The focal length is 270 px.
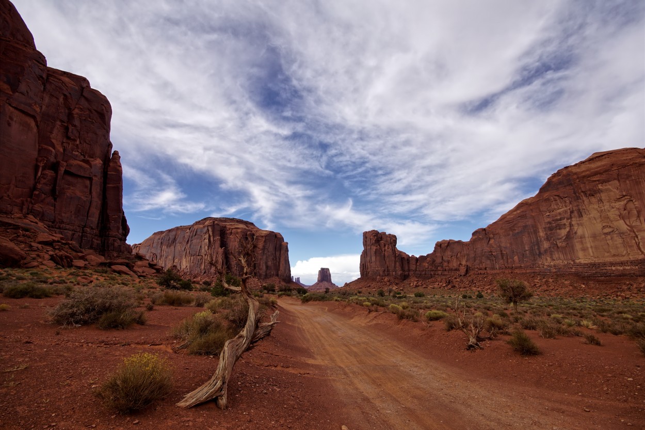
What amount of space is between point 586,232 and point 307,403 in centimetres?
7101

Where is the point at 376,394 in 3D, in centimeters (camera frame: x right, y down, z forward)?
(138, 460, 698)

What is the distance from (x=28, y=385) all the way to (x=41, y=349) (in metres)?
2.35

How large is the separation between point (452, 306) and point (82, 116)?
55.2 meters

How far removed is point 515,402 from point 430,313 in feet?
32.3

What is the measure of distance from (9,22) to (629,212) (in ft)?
324

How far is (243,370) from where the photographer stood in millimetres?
6980

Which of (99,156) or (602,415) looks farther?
(99,156)

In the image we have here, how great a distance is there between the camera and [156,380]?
4141 millimetres

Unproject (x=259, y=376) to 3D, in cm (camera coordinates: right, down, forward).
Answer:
(-159, 411, 691)

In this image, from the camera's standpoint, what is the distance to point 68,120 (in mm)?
39188

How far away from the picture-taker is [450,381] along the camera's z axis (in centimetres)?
800

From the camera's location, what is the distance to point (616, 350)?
29.9ft

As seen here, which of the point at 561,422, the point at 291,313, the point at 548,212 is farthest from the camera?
the point at 548,212

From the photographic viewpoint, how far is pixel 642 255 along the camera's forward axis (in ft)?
151

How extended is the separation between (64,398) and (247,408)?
8.82ft

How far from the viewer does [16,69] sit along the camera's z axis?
104 ft

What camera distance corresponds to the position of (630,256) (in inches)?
1853

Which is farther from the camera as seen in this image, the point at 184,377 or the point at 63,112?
the point at 63,112

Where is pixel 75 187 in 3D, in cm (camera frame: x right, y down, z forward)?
(-3472, -385, 3822)

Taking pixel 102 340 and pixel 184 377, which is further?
pixel 102 340

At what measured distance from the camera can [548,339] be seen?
10.7 m

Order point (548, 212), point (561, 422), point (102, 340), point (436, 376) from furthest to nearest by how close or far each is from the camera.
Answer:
point (548, 212)
point (436, 376)
point (102, 340)
point (561, 422)
